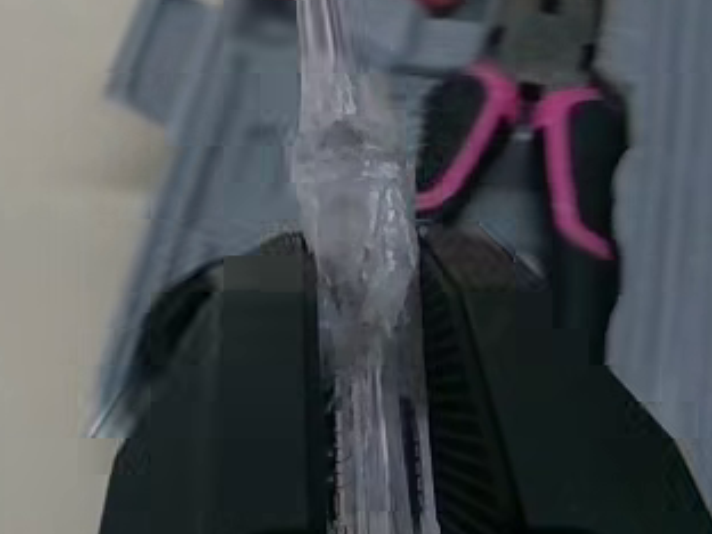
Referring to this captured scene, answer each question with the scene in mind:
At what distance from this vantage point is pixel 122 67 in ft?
0.827

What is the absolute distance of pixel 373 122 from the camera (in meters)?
0.099

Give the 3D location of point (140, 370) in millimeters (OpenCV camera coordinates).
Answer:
(-54, 26, 224)

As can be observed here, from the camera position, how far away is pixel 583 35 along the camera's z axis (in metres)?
0.232

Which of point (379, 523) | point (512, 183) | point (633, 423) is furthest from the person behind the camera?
point (512, 183)

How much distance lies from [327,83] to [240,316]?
0.039 m

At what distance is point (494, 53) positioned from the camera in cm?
23.4

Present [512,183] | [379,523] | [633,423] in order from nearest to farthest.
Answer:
1. [633,423]
2. [379,523]
3. [512,183]

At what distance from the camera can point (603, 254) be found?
0.209 metres

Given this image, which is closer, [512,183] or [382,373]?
[382,373]

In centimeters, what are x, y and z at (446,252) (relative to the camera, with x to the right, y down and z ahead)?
(0.9, -0.2, 8.7)

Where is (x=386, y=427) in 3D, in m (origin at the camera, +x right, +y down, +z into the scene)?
(0.003, 0.016, 0.091)

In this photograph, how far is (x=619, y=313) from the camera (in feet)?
0.679

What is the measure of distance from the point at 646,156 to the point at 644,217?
16 mm

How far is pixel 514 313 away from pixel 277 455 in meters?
0.025

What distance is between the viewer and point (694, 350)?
0.650ft

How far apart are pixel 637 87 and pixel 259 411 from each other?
184 mm

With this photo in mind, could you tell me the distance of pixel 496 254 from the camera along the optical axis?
0.283 ft

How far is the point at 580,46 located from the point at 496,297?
6.70 inches

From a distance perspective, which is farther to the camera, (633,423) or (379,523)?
(379,523)

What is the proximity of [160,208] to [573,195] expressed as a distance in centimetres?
10.4

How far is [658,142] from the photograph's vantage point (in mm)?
216
